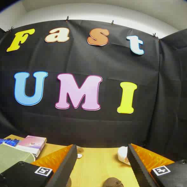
Can you tell how far the spot at column 142, row 117 is from the camera? No need to be exact. 90 cm
From where this photo was taken, how far away is the wooden table at column 95, row 169? No need to be exact. 43 cm
Tell me how far into the scene the spot at column 49, row 92 sits, measured from the camera. No need to be exact. 79 cm
Depth to the spot at column 37, row 39, please. No need to be exact. 80 cm
Of the two, the spot at column 183, row 135 and the spot at column 83, row 33, which is closest to the camera? the spot at column 183, row 135
How far off is the spot at column 52, row 156 from whoever took this picture? No need to be exact. 10 cm
